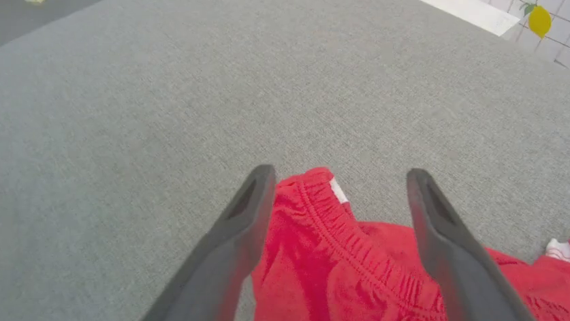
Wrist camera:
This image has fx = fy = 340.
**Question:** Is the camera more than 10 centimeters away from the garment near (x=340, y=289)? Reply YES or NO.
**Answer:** YES

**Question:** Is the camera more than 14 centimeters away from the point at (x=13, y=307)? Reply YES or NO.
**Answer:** YES

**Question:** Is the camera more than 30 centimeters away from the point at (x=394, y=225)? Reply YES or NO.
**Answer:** NO

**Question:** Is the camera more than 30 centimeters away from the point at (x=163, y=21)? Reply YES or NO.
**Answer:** YES

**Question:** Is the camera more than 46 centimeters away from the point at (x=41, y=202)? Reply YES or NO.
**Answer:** NO

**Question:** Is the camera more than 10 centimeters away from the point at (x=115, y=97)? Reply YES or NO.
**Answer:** YES

